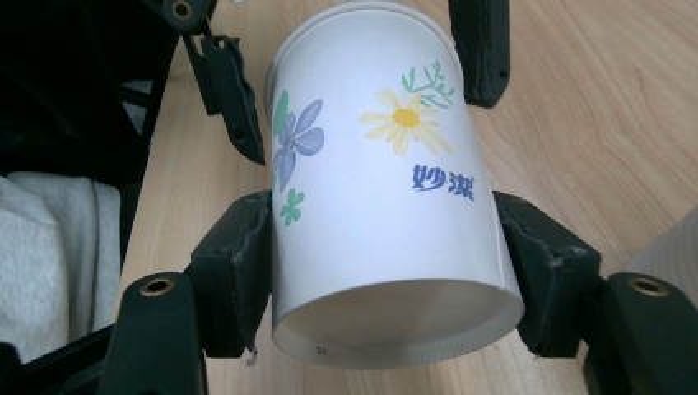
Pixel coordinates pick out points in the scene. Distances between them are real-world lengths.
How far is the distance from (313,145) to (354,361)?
52mm

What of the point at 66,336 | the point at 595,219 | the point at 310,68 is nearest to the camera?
the point at 310,68

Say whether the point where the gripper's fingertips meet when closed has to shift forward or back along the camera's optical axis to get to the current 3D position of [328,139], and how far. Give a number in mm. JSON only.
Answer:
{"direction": "back", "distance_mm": 34}

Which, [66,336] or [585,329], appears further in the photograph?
[66,336]

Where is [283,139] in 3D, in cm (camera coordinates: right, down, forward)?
(-1.6, -1.4, 8.8)

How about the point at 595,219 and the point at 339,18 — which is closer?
the point at 339,18

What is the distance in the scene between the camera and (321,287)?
6.5 centimetres

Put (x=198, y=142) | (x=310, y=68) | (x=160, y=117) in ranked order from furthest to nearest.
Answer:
(x=160, y=117) > (x=198, y=142) > (x=310, y=68)

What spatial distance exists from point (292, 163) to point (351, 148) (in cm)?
1.6

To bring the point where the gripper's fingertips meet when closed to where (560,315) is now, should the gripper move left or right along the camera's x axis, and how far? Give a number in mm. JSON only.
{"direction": "right", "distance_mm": 33}

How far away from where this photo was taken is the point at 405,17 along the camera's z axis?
9.5cm

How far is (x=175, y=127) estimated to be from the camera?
0.29 metres

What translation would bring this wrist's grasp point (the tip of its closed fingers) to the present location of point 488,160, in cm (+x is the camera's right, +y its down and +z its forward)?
(7.6, -2.9, 10.5)

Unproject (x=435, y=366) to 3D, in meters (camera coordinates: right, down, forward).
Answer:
(0.040, 0.077, 0.163)

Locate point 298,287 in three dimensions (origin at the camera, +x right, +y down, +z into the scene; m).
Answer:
(-0.010, 0.017, 0.069)

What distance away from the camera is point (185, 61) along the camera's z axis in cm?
34.2

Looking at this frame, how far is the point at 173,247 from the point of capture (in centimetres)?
23.0

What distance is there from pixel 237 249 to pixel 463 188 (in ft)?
0.15

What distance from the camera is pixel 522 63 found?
25.3 centimetres

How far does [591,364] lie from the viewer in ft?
0.21

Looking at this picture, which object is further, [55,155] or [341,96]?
[55,155]

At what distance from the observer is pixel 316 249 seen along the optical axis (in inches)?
2.72

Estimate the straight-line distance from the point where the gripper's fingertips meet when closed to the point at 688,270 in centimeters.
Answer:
10.0

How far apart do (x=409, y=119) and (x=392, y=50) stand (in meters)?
0.02

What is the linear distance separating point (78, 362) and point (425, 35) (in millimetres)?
106

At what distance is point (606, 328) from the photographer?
0.06 metres
